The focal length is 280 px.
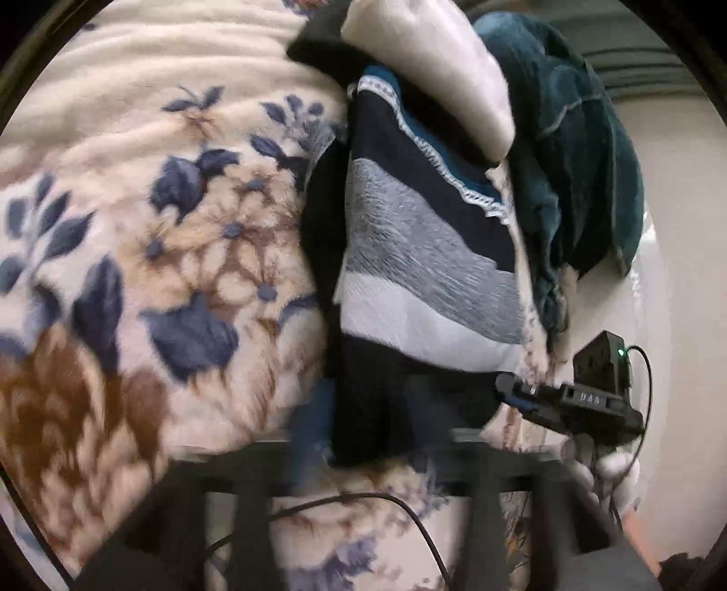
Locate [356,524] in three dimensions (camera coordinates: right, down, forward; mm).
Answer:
(-8, 192, 195)

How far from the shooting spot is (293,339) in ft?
0.584

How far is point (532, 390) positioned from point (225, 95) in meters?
0.347

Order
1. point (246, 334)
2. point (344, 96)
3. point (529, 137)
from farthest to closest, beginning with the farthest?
point (529, 137) > point (344, 96) > point (246, 334)

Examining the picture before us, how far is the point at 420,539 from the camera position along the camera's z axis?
251mm

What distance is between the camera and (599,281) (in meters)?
0.689

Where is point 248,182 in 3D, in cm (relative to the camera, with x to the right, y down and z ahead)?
(-7.7, -8.3, 15.7)

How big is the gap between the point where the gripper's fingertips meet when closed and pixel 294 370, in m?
0.067

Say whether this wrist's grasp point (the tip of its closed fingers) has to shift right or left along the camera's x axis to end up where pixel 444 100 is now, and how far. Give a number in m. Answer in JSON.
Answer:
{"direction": "right", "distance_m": 0.078}

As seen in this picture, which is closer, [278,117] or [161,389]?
[161,389]

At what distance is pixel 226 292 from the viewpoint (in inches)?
5.88

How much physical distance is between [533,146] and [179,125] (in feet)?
1.815

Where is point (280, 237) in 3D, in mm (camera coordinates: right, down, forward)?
(-56, -47, 173)

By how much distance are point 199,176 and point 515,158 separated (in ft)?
1.748

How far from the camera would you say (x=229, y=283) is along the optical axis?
0.496ft

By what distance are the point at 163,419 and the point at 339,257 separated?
0.503ft

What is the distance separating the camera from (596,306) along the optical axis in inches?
26.96

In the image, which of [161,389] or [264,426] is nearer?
[161,389]

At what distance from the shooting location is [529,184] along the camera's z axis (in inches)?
16.61

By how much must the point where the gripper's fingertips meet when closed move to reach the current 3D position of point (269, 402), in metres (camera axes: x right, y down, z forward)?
(-0.061, 0.024, 0.032)

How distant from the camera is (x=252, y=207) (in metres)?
0.160

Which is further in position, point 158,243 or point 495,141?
point 495,141

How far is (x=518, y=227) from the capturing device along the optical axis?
1.517 feet

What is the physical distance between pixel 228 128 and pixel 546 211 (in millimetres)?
540

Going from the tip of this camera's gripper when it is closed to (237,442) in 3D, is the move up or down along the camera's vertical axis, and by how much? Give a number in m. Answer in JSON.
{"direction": "down", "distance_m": 0.047}

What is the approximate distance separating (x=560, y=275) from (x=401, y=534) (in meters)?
0.712

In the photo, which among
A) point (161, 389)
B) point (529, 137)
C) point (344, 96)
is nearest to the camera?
point (161, 389)
